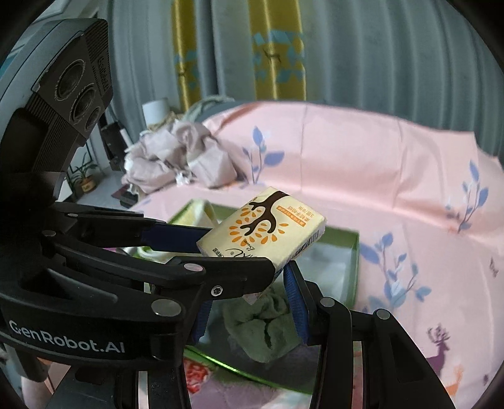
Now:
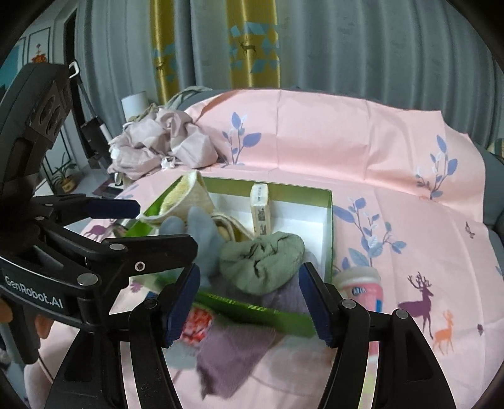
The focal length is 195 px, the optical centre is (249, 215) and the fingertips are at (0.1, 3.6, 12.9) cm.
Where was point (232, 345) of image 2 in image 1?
[225, 402]
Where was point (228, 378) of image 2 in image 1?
out of view
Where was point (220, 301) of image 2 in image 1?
[220, 365]
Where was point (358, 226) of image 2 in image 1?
[383, 269]
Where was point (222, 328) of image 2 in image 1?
[218, 385]
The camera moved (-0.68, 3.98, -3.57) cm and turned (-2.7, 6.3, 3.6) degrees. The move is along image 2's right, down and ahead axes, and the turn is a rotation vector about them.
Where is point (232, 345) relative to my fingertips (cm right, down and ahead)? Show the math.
In image 1: (225, 402)
Lens distortion: too large to triangulate
Estimated depth ~ 15.2 cm
Right of the camera ~ -1.6 cm
Down from the camera ~ 12.2 cm
Offset = (right, down, depth) - fingertips = (-1.6, 12.2, 15.2) - (0.1, 3.6, 12.9) = (-1.7, 8.6, 2.3) cm
Between the fingers? no
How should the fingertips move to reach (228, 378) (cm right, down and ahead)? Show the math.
In image 1: out of view, so can't triangulate
Estimated depth ~ 13.7 cm
Right of the camera ~ -2.1 cm
Down from the camera ~ 15.6 cm
Offset = (right, down, depth) - fingertips = (-2.1, 15.6, 13.7) - (0.1, 3.6, 12.9) = (-2.2, 12.0, 0.8) cm
Between the fingers? no
